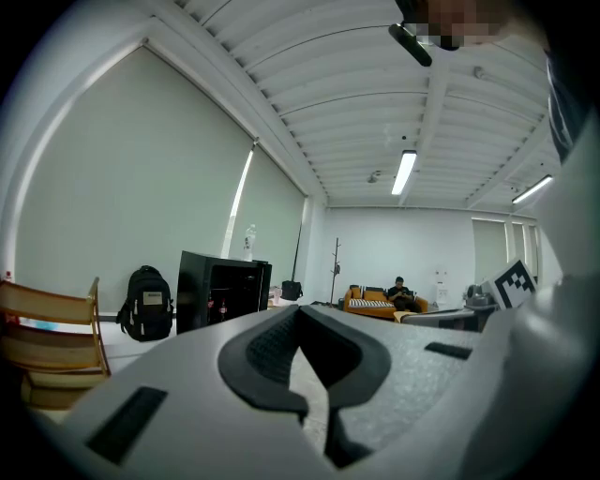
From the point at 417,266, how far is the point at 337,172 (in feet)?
10.14

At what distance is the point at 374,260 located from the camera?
3402 millimetres

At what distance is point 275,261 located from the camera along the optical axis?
7.686 ft

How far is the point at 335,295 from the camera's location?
11.530ft

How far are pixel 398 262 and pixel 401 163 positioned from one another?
253.5 cm

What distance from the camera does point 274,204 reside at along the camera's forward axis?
7.348ft

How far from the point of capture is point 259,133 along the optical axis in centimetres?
161.7

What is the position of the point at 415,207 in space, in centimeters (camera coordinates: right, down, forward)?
(324.3, -84.1, 326.2)

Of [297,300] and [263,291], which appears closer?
[263,291]

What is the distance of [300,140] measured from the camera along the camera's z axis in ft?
6.78

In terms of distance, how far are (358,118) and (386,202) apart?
2632 millimetres

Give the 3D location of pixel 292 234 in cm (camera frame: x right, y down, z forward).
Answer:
(-14.4, -5.8, 290.0)

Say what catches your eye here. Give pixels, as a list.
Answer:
- clear bottle (248, 241)

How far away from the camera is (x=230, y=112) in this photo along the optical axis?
3.961ft

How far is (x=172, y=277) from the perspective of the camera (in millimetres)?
921

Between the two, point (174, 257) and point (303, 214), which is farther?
point (303, 214)

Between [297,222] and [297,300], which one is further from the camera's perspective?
[297,222]

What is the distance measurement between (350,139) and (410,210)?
9.257ft
